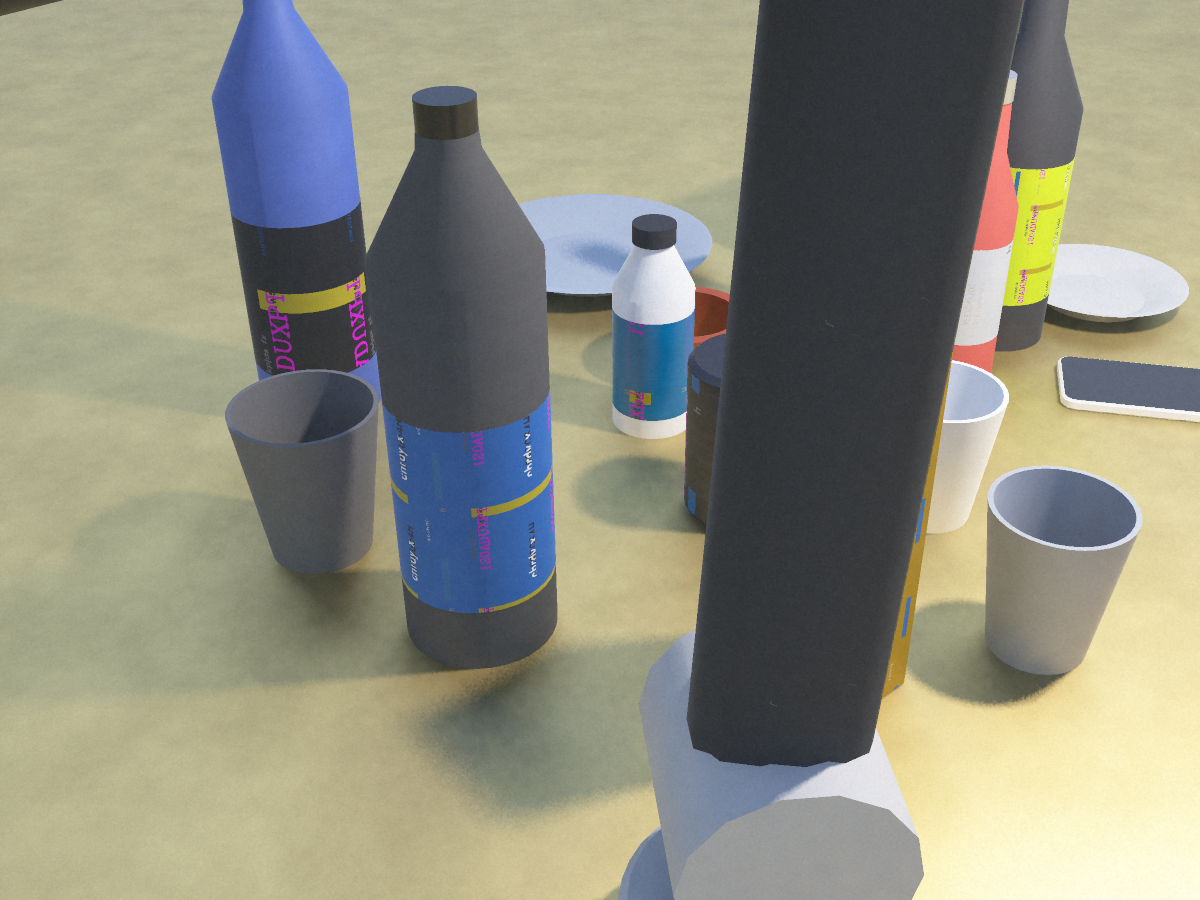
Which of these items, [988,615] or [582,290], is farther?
[582,290]

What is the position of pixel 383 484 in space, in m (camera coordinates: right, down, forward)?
(-0.146, 0.023, 0.908)

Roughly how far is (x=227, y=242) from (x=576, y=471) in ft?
1.69

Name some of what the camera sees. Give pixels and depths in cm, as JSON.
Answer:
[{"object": "cup", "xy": [1049, 579], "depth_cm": 69.8}]

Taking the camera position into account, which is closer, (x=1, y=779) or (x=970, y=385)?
(x=1, y=779)

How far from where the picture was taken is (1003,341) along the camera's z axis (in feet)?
3.45

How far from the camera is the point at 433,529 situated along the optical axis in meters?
0.70

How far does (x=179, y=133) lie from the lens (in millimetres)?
1510

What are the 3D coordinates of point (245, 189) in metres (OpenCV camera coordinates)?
(-0.232, -0.170, 0.879)

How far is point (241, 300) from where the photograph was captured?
3.767 ft

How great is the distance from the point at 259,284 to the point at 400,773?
1.261 ft

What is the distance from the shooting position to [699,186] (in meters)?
1.36

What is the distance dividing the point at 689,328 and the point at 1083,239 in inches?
20.10

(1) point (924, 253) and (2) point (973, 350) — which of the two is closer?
(1) point (924, 253)

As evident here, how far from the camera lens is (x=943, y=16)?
0.34m

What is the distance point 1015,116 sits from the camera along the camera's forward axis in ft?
3.15

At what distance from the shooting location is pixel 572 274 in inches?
46.30

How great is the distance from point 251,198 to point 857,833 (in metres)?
0.59
